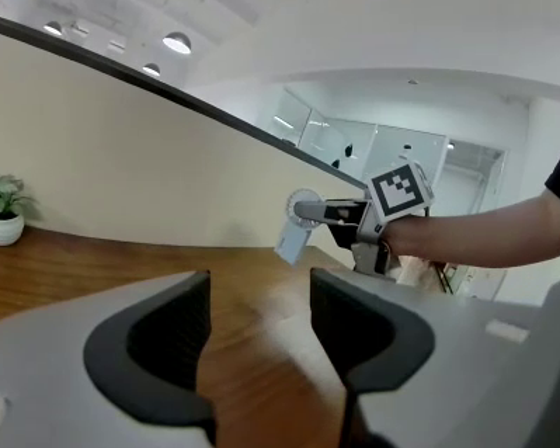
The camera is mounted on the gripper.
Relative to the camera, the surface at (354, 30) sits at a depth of 1.7 m.
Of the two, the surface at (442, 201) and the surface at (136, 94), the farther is the surface at (442, 201).
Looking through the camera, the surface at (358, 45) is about 1.6 m away.
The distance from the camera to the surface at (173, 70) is 4.1 m.
